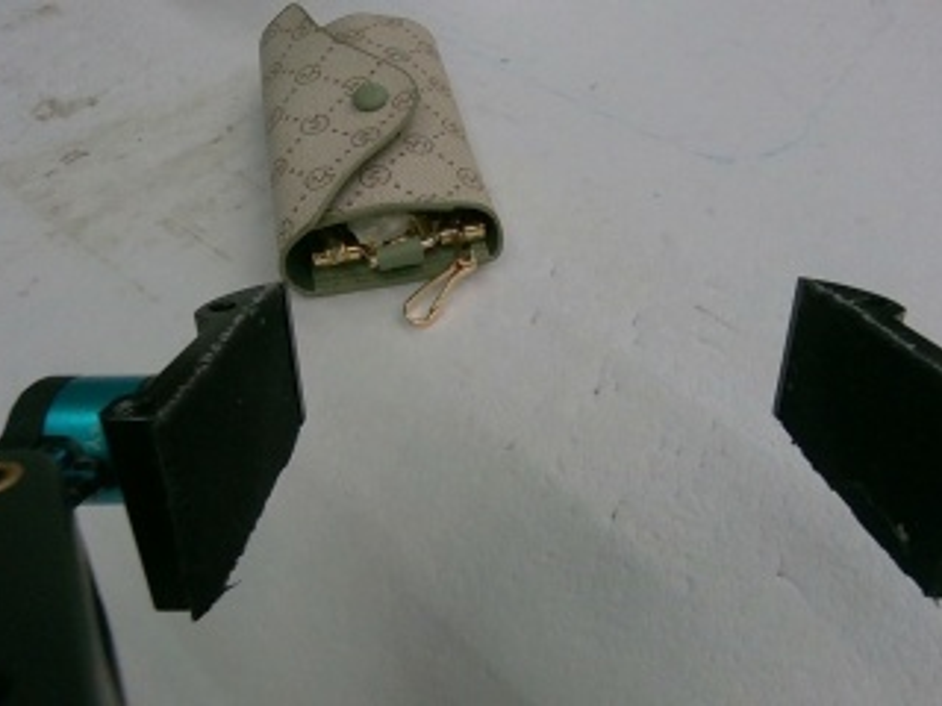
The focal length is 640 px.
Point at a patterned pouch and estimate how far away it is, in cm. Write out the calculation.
Pixel: (387, 219)
Edges: (273, 174), (469, 154)
Span in the image = sqrt((469 - 273)^2 + (174 - 154)^2) = 197 px
Actual span ≈ 5.5 cm
Distance from the camera = focal length * actual span / span in the image = 640 * 5.5 / 197 = 17.9 cm
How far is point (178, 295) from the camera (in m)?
0.176
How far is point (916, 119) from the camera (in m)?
0.244
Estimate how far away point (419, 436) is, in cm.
15.5
